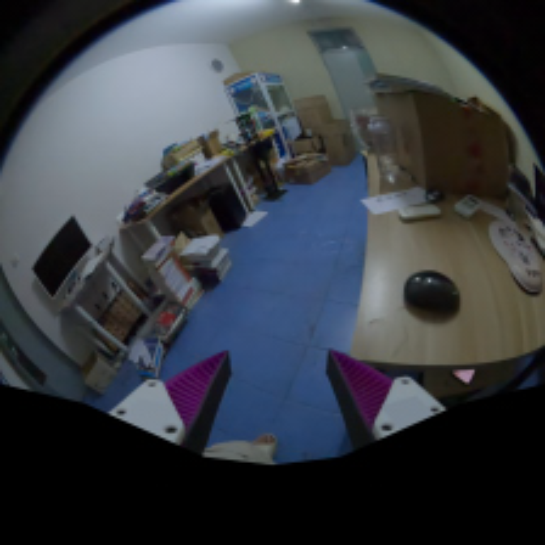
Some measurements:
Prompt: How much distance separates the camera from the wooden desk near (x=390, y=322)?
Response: It's about 269mm away.

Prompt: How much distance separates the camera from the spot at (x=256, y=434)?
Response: It's about 759mm away.

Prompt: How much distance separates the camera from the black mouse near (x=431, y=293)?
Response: It's about 244mm away.

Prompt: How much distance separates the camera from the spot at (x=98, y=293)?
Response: It's about 1338mm away.

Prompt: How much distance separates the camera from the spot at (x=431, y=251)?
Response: It's about 324mm away.

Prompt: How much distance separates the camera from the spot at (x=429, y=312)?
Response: It's about 249mm away.

